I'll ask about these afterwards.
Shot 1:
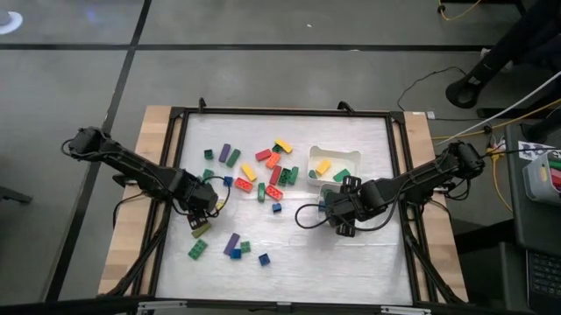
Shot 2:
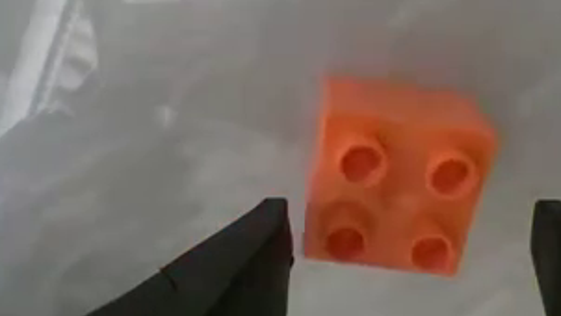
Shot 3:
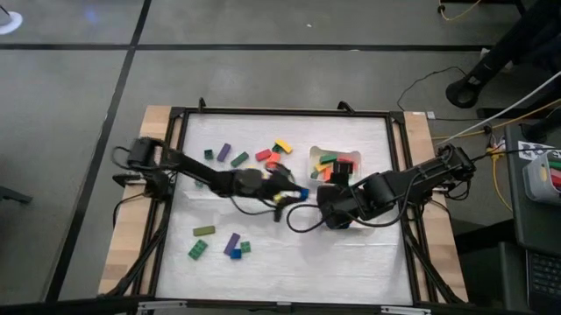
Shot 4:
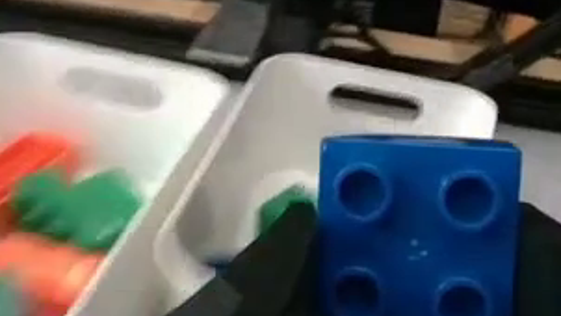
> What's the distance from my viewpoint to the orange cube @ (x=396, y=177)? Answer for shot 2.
10.6 centimetres
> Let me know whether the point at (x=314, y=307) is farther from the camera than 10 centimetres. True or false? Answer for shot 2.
True
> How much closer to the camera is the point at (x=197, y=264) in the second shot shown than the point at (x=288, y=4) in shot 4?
39.4 centimetres
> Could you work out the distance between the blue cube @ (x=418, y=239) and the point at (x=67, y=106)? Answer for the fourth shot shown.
30.4 centimetres
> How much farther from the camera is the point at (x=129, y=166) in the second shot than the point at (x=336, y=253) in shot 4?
4.0 centimetres
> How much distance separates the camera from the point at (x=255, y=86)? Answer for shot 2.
12.5 centimetres
